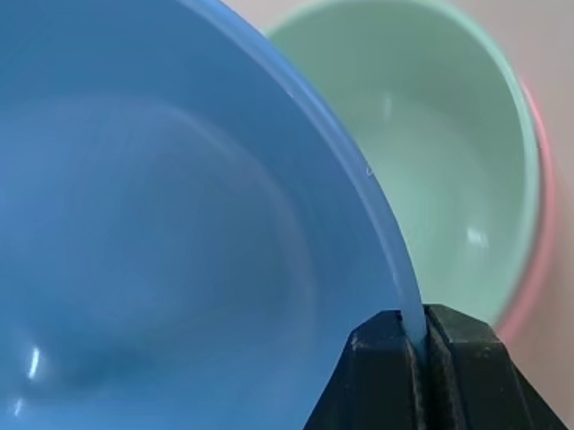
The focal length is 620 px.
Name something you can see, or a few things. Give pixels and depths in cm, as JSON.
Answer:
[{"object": "blue bowl", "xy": [91, 289], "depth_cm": 14.6}, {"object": "green bowl", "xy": [425, 148], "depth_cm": 22.7}]

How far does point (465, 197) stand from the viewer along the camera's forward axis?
21.3 centimetres

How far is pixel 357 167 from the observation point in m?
0.08

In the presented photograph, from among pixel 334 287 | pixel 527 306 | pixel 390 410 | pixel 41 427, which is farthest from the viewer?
pixel 527 306

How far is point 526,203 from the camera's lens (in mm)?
194

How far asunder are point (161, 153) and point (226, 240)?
0.072 feet

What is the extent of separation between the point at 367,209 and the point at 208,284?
0.06 meters

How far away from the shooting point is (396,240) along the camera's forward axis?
0.09m

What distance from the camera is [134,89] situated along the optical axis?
12.1 centimetres

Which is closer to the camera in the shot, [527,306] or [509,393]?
[509,393]

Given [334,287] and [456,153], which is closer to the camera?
[334,287]

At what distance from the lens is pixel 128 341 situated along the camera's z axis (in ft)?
0.49

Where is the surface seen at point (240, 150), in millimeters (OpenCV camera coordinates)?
(-8, -12, 120)

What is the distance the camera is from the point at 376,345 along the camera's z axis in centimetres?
7.5

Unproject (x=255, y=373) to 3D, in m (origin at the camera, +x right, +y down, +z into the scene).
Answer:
(-0.007, 0.036, 0.137)

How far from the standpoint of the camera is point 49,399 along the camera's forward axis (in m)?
0.16

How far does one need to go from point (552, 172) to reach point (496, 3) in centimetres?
7.2
